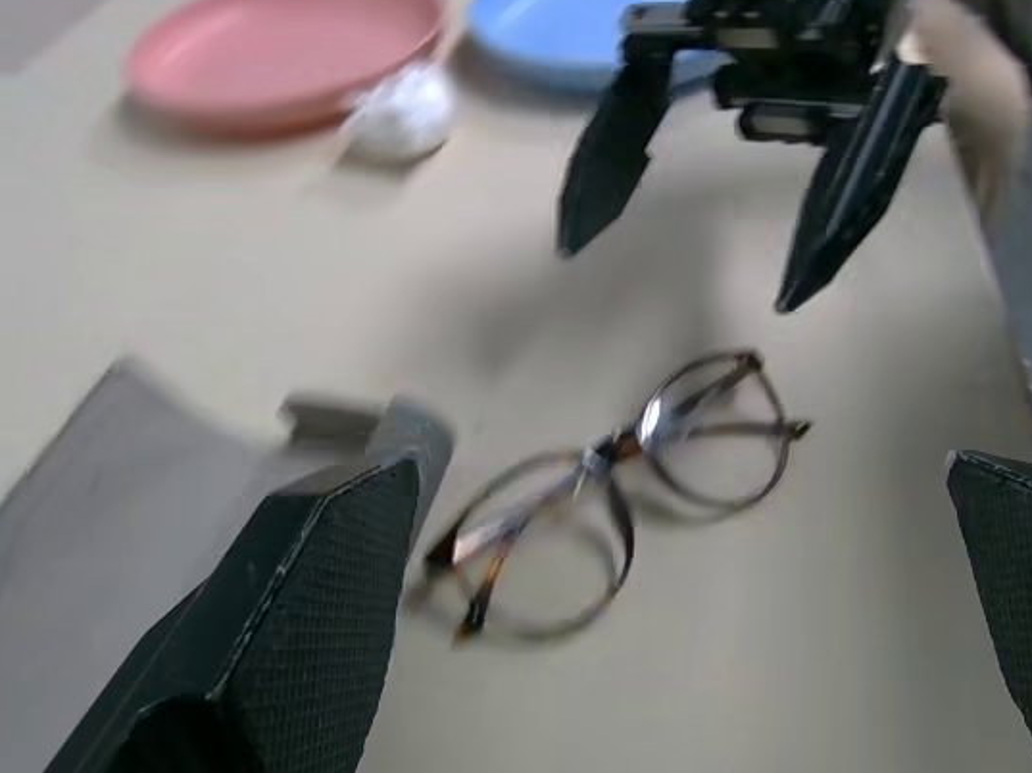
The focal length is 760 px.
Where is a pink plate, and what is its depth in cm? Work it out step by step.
Position in the image: (202, 77)
Edge pixels: (129, 85), (443, 18)
Apparent span = sqrt((443 - 129)^2 + (85 - 18)^2) = 321 px
Physical span ≈ 18.9 cm
Distance from the camera = focal length * physical span / apparent span = 760 * 18.9 / 321 = 44.7 cm
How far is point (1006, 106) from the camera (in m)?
0.905
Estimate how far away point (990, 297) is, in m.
0.291
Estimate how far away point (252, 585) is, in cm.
6.4
